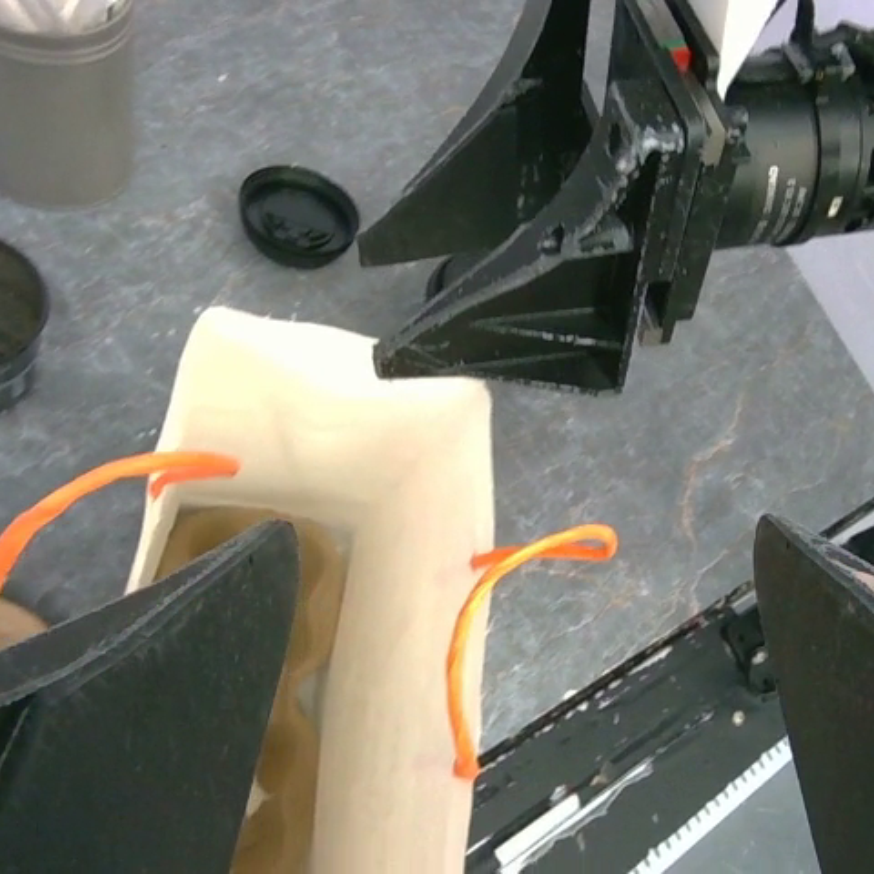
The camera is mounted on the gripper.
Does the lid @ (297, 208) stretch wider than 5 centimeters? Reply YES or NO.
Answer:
YES
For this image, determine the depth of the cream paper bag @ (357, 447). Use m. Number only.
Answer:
0.37
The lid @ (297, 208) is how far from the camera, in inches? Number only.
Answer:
25
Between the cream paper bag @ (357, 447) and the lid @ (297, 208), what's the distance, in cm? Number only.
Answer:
34
